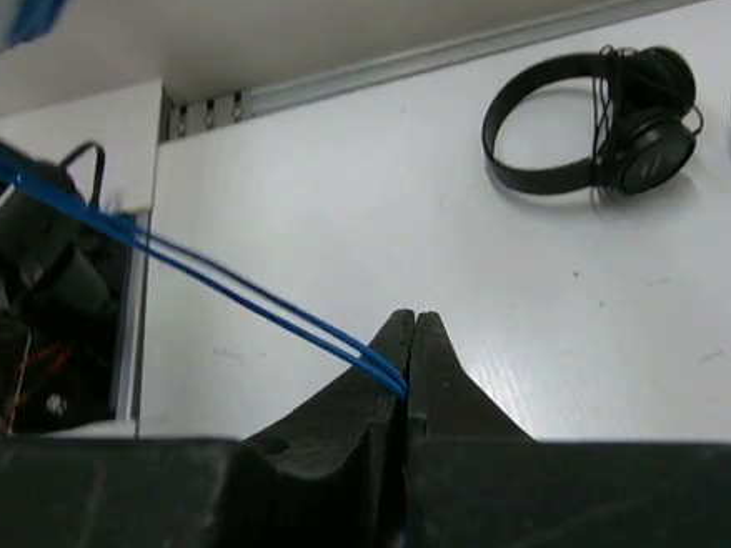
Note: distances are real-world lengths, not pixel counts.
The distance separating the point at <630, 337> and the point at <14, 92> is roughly 0.650 metres.
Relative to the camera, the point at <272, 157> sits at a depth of 0.608 metres.
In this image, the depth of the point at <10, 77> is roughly 0.691 metres.
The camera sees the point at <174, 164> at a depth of 0.634 metres.
